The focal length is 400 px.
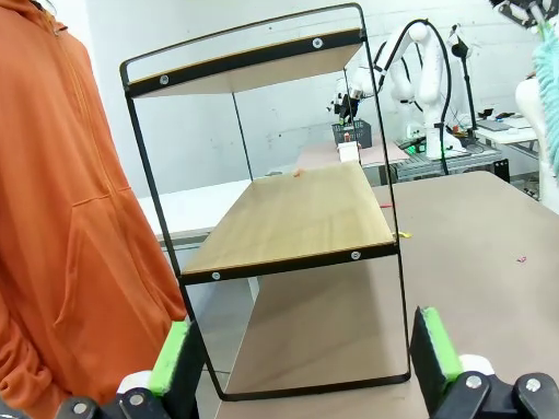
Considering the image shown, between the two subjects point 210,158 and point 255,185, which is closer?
point 255,185

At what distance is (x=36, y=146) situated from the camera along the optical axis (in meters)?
0.453

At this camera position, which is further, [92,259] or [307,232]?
[92,259]

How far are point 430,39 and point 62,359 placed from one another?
197.6 cm

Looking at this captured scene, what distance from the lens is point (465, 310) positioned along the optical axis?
1.526ft

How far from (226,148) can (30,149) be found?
3.258 metres

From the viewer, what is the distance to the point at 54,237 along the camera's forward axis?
46.8 centimetres

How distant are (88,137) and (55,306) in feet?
0.878

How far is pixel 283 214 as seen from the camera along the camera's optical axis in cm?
47.2

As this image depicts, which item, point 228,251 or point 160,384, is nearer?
point 160,384

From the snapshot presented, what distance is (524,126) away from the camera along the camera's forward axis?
2073mm

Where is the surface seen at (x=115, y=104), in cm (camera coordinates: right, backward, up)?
(-91.8, -203.4, 58.7)

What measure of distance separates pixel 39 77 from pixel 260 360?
488 millimetres

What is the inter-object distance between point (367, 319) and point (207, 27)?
3534mm

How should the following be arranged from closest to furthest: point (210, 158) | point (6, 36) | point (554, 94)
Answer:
point (554, 94) → point (6, 36) → point (210, 158)

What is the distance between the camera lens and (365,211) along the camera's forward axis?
421 mm

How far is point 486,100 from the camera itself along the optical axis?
11.121 feet

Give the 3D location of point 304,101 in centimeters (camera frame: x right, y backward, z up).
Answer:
(23.3, -353.9, 99.3)

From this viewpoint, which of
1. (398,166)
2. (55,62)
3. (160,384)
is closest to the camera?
(160,384)

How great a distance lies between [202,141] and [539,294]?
124.07 inches

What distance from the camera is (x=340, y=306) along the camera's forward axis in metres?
0.550

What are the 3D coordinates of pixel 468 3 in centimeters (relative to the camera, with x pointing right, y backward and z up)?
(183.0, -314.8, 197.2)

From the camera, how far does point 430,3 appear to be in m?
3.193
